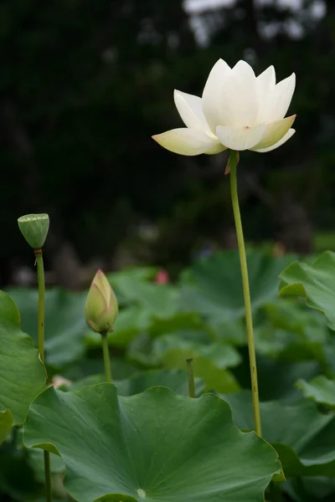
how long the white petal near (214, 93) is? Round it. It's about 0.1 meters long.
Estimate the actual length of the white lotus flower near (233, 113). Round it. 0.2 meters or so.
